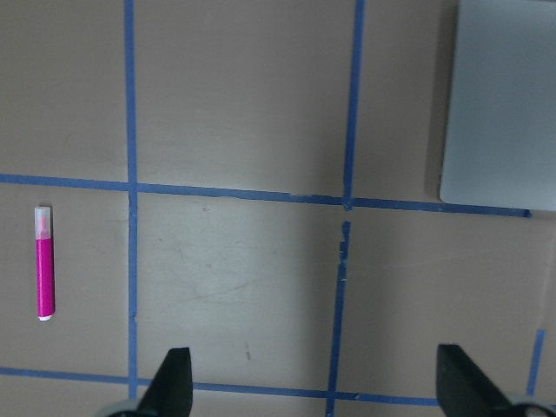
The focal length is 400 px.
distance point (340, 232) and point (271, 216)
Measure in inches. Answer in JSON.
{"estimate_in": 3.2}
Is point (275, 147) less than 30 inches from the camera? Answer in JSON.
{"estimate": true}
Please report the distance between the lens and point (23, 29). Measure in inches. Answer in JSON.
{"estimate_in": 16.7}
What distance separates point (286, 23) from the camera in inches? Answer in JSON.
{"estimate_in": 16.6}
From this vantage point, how far off is point (6, 175) in inches? Answer in JSON.
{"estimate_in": 17.7}
I'd like to know the distance between point (23, 29) and point (275, 147). Measure in inches. Answer in JSON.
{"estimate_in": 11.6}
